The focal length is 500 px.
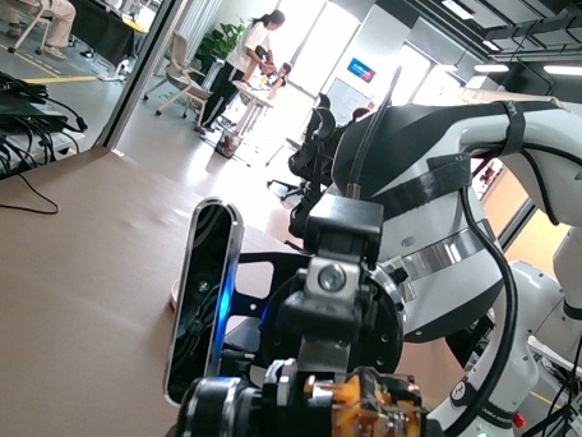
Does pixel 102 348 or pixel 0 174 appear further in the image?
pixel 0 174

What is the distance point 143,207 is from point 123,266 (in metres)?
0.32

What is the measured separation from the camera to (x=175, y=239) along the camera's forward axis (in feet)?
3.87

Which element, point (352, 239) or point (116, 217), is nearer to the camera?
point (352, 239)

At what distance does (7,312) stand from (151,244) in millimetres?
414

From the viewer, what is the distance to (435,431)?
0.14 meters

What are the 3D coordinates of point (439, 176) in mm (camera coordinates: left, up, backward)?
(-114, 32, -372)

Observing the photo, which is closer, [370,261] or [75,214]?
[370,261]

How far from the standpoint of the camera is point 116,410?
2.056ft

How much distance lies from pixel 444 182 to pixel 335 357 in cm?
21.8

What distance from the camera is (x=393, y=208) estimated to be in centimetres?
36.9

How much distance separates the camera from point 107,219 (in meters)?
1.09

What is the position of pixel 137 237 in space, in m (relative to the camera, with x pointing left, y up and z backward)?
(0.325, -0.041, -1.085)

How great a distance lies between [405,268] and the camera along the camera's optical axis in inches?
14.33

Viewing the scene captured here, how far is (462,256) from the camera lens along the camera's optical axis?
36.8 cm

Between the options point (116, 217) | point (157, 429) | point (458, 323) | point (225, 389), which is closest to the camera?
point (225, 389)

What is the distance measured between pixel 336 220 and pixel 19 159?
43.08 inches

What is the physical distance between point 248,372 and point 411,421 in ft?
0.54

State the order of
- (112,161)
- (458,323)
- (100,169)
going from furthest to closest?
(112,161)
(100,169)
(458,323)

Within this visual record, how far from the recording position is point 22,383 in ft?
1.96

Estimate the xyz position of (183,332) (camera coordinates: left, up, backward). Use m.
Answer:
(0.059, -0.063, -0.275)

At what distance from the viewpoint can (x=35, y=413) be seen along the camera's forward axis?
0.57 metres

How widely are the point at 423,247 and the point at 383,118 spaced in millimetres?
105
